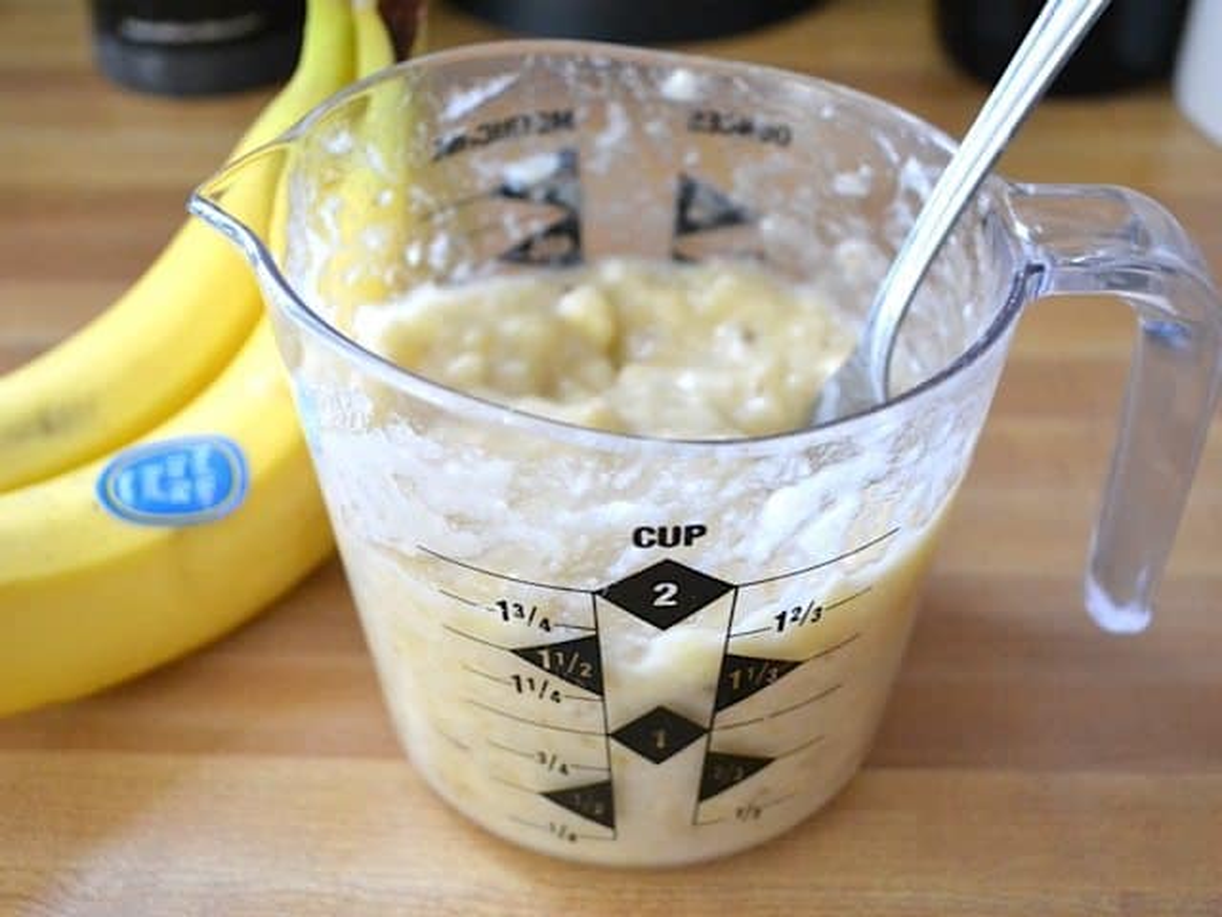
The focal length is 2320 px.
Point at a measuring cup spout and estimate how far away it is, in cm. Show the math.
Pixel: (245, 201)
Endpoints: (233, 243), (262, 146)
Size in the image = √((262 - 233)² + (243 - 146)²) = 101 px
True size ≈ 1.7 cm
Depth = focal length × true size / size in the image = 2320 × 1.7 / 101 = 39.0 cm
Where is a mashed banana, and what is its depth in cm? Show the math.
Pixel: (623, 344)
Endpoints: (356, 333), (844, 356)
Size in the image = √((844 - 356)² + (356 - 333)²) = 489 px
True size ≈ 9.5 cm
Depth = focal length × true size / size in the image = 2320 × 9.5 / 489 = 45.1 cm
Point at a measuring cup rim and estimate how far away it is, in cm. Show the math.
Pixel: (569, 428)
Endpoints: (191, 205), (1016, 314)
Size in the image = √((1016 - 191)² + (314 - 205)²) = 832 px
True size ≈ 12.3 cm
Depth = focal length × true size / size in the image = 2320 × 12.3 / 832 = 34.3 cm
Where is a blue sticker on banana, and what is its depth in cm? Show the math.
Pixel: (174, 482)
Endpoints: (98, 491), (247, 472)
Size in the image = √((247 - 98)² + (491 - 472)²) = 150 px
True size ≈ 2.7 cm
Depth = focal length × true size / size in the image = 2320 × 2.7 / 150 = 41.8 cm
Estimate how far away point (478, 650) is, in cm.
37.4
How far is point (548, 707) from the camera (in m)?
0.38
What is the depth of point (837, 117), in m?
0.43
